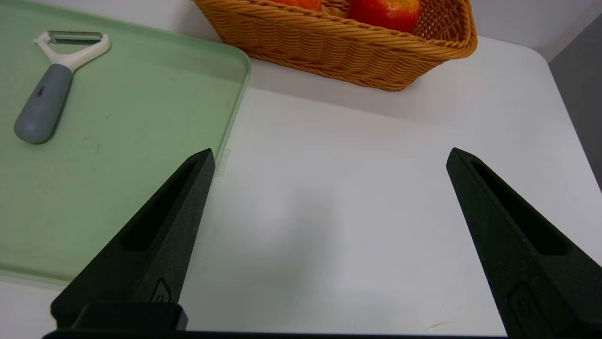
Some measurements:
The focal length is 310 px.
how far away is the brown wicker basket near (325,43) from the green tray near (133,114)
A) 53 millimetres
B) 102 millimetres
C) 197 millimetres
C
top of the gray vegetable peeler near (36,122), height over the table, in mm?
22 millimetres
